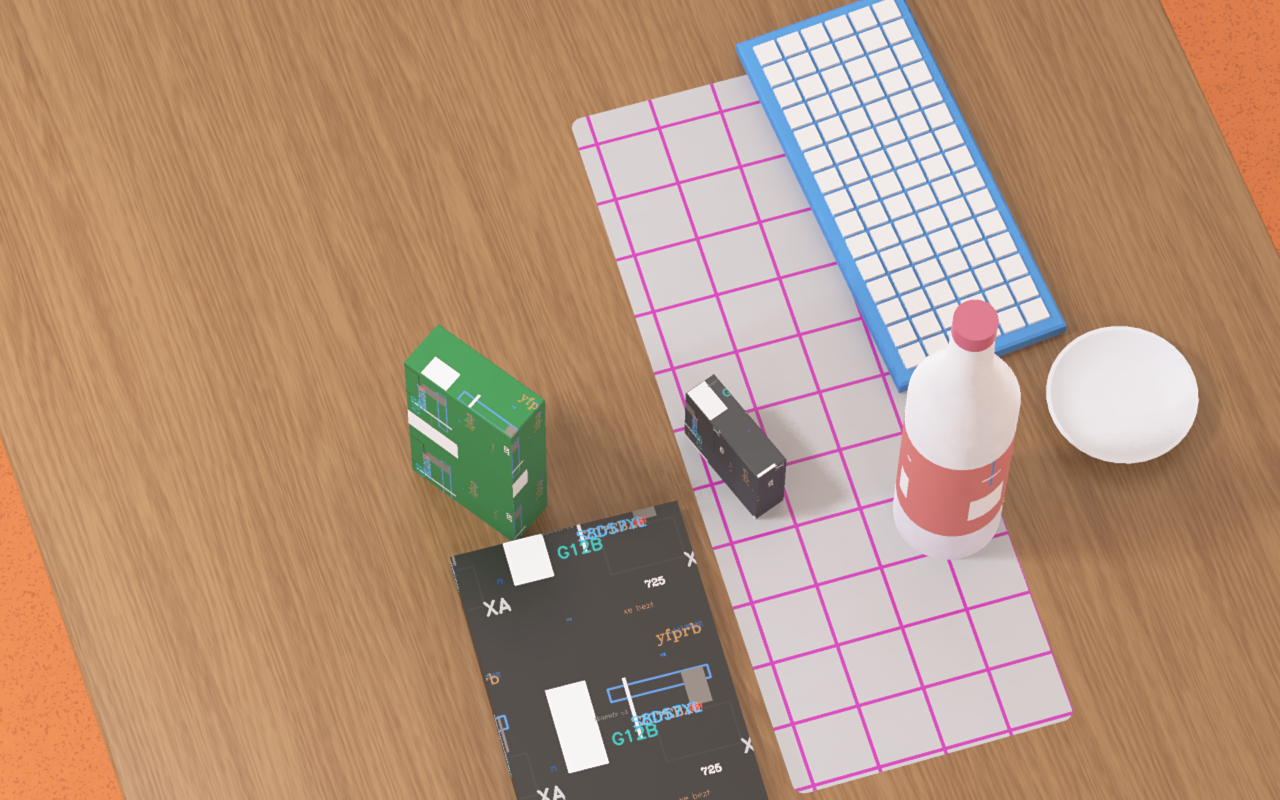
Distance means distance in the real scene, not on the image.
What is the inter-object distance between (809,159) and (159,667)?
23.66 inches

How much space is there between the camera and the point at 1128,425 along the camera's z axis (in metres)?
3.586

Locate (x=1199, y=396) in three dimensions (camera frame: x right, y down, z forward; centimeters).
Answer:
(39.8, -0.2, 360.0)

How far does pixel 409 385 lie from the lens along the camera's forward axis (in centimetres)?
344.1

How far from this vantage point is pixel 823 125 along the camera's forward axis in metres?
3.673

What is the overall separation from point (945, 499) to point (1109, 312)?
0.253m

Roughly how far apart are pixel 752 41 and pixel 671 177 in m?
0.122

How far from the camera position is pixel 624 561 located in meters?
3.524

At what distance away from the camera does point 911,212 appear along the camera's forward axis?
3644mm

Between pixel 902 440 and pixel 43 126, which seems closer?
pixel 902 440

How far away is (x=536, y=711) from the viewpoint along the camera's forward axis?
347.5 cm

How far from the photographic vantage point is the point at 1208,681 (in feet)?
11.502

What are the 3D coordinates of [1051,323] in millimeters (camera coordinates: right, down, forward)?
(294, -55, 3608)

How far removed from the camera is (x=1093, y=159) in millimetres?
3682

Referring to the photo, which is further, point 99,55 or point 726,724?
point 99,55

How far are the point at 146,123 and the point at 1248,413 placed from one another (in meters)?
0.826

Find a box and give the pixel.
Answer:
(735, 446)

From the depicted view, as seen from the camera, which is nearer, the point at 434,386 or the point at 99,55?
the point at 434,386

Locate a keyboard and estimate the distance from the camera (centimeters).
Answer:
(896, 181), 365.3 centimeters
